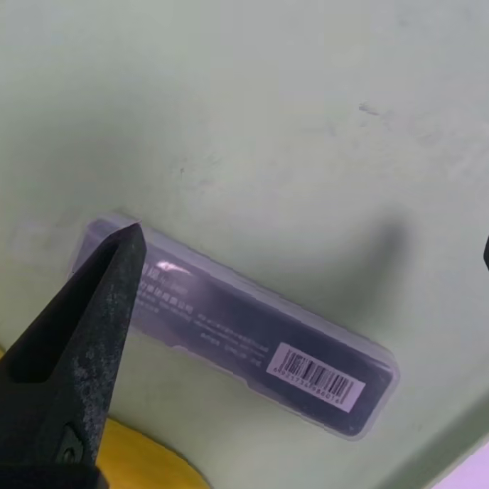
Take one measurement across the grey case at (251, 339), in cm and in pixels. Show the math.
Actual size ≈ 3.3 cm
Endpoints: (234, 374), (275, 294)
Size in pixels = √((275 − 234)² + (374 − 294)²) = 90 px
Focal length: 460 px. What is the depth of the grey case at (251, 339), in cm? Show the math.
Distance = focal length × actual size ÷ size in pixels = 460 × 3.3 ÷ 90 = 16.9 cm
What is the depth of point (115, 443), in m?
0.176
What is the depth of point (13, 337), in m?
0.190
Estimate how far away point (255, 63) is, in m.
0.160
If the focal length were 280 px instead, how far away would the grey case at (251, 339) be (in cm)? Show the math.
Distance = focal length × actual size ÷ size in pixels = 280 × 3.3 ÷ 90 = 10.3 cm
